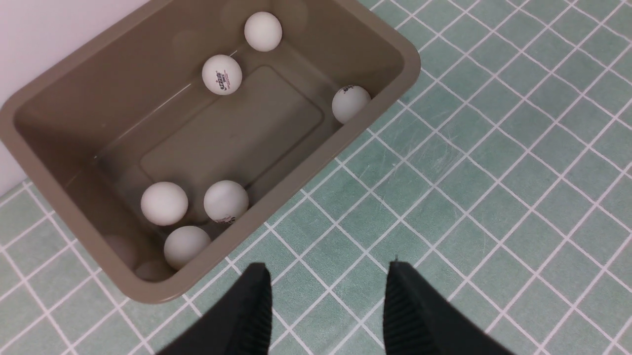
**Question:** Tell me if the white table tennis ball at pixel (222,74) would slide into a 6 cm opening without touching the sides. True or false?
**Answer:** true

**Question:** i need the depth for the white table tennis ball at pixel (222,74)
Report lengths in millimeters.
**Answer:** 451 mm

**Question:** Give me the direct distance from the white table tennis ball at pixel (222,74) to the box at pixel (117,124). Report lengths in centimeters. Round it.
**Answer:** 12 cm

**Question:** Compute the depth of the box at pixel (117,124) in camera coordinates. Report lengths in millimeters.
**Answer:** 450 mm

